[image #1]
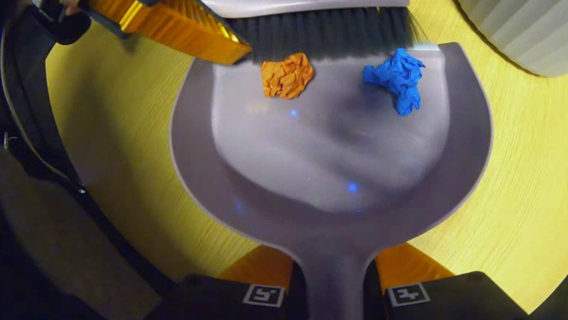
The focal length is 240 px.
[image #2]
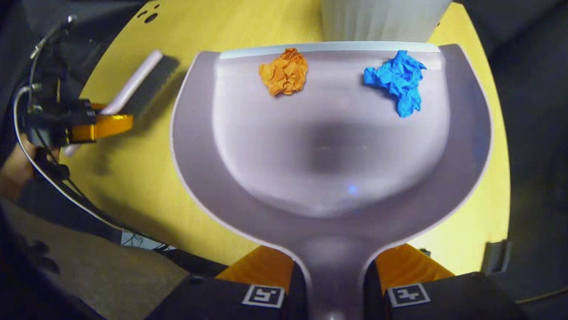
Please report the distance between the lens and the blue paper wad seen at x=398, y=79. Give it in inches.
5.7
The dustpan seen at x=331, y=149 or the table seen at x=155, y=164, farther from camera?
table
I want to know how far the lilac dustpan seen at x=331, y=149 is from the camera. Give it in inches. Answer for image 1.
6.6
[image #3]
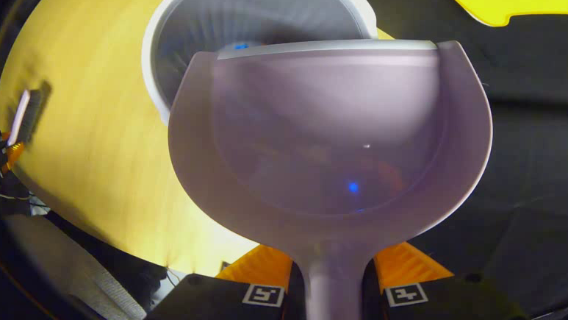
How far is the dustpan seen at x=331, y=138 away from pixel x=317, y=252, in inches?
3.6
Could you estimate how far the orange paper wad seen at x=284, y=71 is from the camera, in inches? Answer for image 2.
6.6
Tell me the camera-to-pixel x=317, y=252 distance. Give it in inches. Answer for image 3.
4.4
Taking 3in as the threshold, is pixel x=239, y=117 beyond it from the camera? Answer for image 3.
yes
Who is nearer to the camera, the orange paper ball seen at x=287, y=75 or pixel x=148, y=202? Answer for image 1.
orange paper ball seen at x=287, y=75
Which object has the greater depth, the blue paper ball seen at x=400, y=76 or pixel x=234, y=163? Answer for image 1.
pixel x=234, y=163
